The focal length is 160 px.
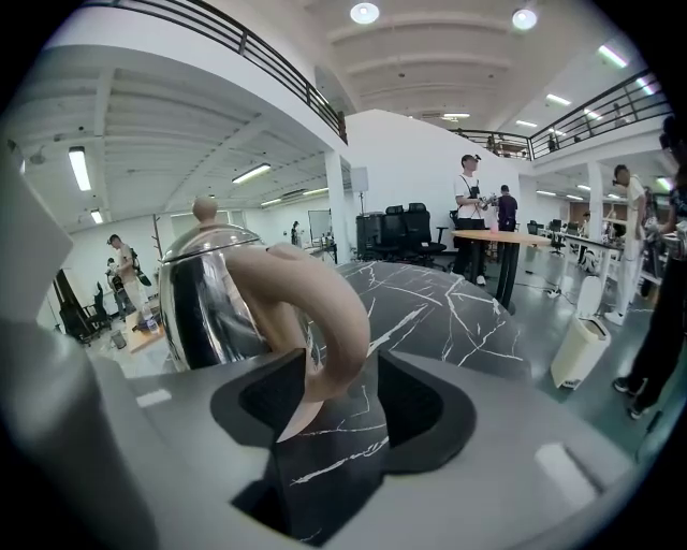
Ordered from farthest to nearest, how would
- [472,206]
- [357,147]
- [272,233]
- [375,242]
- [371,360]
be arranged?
[272,233]
[357,147]
[375,242]
[472,206]
[371,360]

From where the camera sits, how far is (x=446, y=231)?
10.220 feet

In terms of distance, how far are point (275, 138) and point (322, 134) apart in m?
0.880

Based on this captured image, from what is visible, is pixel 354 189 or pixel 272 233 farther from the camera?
pixel 272 233

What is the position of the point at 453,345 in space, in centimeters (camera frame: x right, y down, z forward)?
(17.7, 11.7, 21.1)

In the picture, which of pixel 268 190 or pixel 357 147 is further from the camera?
pixel 268 190

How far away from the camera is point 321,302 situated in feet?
0.357

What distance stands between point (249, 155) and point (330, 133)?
5.639 ft

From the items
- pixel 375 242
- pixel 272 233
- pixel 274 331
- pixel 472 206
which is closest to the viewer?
pixel 274 331

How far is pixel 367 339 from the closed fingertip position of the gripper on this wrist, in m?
0.029

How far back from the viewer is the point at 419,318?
0.972 ft

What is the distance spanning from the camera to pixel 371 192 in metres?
3.593

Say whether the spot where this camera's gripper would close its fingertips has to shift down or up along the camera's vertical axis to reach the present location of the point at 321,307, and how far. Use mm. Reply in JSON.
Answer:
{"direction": "up", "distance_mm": 28}

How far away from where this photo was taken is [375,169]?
3399mm

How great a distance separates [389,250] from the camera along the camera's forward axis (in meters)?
2.584

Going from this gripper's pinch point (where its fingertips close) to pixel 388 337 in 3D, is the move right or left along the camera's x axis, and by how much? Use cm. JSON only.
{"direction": "right", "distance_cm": 8.9}

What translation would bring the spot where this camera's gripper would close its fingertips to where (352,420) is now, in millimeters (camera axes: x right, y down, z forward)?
(20, 111, 33)

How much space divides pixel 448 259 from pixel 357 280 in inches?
131.20

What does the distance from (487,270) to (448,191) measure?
1816mm

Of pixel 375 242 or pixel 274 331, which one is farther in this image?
pixel 375 242

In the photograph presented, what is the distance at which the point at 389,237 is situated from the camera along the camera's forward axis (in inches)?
117.40

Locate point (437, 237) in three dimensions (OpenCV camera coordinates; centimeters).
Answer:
(215.1, -73.0, 325.1)

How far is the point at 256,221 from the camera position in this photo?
6118mm

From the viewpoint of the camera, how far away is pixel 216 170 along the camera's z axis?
2.848m

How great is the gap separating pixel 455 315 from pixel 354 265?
19.31 inches

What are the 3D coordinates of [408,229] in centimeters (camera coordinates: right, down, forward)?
(118.6, -72.4, 266.1)

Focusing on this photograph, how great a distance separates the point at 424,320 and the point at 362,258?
3.004 metres
